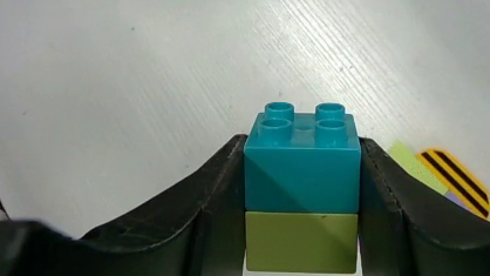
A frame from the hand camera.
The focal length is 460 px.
[request] If the robot picked up the green brick seen at [299, 242] and carried it over to the teal-blue lego seen at [301, 156], would it move up or down in the image?
[reply] up
[request] Is the width of the teal-blue lego seen at [301, 156] shorter than 1.8 centimeters?
[reply] no
